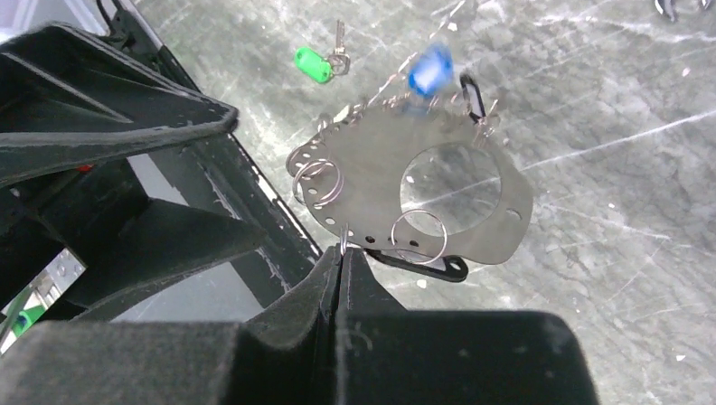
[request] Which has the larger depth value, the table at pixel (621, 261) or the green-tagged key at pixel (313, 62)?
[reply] Between the table at pixel (621, 261) and the green-tagged key at pixel (313, 62), the greater distance from the camera belongs to the green-tagged key.
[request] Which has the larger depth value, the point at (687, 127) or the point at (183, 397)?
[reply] Between the point at (687, 127) and the point at (183, 397), the greater distance from the camera belongs to the point at (687, 127).
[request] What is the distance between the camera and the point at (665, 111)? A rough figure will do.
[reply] The range from the camera to the point at (665, 111) is 291 mm.
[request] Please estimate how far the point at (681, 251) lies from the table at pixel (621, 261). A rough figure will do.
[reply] Going straight from the point at (681, 251) to the table at pixel (621, 261) covers 41 mm.
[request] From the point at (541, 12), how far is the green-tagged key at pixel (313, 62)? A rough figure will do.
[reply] The vector from the point at (541, 12) to the green-tagged key at pixel (313, 62) has a length of 216 mm.
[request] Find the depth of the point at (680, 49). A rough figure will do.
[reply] The camera's distance to the point at (680, 49) comes out to 281 mm.
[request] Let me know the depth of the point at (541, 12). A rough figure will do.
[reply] Seen from the camera, the point at (541, 12) lies at a depth of 315 mm.
